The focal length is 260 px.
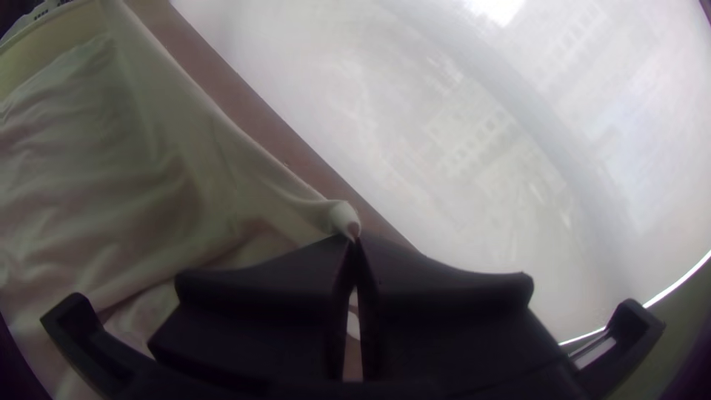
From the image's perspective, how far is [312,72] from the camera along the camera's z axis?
510 millimetres

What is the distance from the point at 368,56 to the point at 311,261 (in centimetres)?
44.2

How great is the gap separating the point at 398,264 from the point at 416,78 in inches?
15.88

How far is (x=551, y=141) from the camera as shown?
314 mm

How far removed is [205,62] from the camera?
293mm

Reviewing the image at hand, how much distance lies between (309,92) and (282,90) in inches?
3.32

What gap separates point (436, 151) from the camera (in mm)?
437

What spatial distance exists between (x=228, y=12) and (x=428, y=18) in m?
0.579

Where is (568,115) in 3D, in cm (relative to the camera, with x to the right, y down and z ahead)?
(32.4, -8.2, 28.1)

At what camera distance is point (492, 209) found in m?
0.416

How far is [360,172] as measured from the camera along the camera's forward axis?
0.454 metres

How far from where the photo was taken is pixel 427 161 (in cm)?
45.1

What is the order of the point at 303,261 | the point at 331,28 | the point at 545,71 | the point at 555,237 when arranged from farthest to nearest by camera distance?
the point at 331,28 > the point at 555,237 > the point at 545,71 > the point at 303,261

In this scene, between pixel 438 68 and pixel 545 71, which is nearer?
pixel 545 71

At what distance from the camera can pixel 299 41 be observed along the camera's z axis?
49.8 centimetres

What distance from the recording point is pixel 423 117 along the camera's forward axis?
42.8 centimetres

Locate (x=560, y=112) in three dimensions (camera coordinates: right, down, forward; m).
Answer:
(0.311, -0.087, 0.289)

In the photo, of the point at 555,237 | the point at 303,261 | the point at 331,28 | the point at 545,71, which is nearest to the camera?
the point at 303,261

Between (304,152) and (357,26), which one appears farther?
(357,26)

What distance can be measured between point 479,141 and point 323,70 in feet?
1.092

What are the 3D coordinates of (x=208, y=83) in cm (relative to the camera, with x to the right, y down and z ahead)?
(-19.1, -11.2, 27.5)

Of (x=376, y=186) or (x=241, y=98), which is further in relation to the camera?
(x=376, y=186)

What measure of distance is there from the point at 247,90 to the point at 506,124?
38.6 centimetres
